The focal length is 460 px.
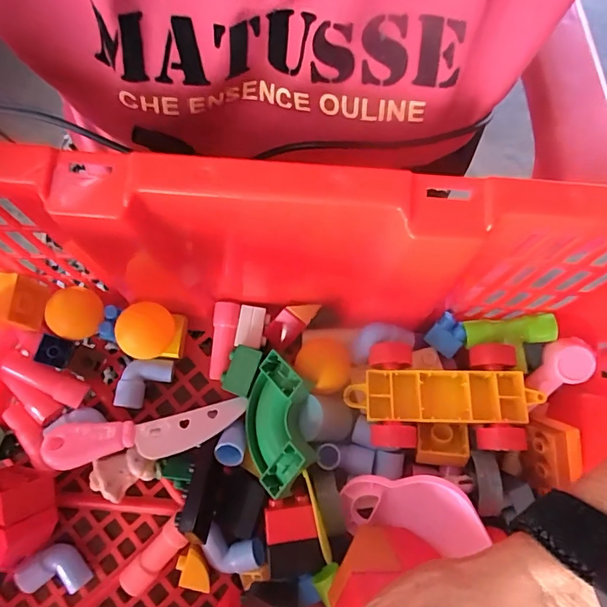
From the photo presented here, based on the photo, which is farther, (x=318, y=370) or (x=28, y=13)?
(x=318, y=370)

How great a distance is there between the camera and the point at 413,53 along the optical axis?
8.49 inches

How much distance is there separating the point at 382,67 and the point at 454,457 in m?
0.23

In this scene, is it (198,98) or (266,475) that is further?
(266,475)

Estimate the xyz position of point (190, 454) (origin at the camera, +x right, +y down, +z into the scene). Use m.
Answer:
(-0.075, 0.100, 0.307)

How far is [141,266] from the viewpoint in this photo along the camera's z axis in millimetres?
318

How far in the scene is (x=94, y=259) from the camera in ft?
0.99

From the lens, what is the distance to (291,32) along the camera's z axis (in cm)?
22.6

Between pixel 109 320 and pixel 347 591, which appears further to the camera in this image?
pixel 109 320

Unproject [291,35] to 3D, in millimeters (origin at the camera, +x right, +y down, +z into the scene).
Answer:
(-6, -131, 227)

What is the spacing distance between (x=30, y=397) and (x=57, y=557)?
0.344 ft

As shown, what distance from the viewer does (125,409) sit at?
32.5cm

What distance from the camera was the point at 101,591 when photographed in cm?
30.4

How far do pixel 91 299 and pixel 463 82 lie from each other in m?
0.26

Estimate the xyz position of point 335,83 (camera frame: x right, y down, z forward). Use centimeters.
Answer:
(1.6, -11.0, 23.3)

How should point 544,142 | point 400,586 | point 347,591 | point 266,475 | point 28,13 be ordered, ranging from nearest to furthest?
point 400,586, point 28,13, point 347,591, point 266,475, point 544,142

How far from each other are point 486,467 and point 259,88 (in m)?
0.25

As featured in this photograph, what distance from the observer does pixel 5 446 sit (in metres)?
0.31

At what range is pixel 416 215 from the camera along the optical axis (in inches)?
7.78

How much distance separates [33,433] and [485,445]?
29.3 cm

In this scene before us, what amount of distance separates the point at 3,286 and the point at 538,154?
15.53 inches

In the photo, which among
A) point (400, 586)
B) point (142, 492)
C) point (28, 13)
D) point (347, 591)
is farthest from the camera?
point (142, 492)

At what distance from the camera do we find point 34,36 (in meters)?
0.22
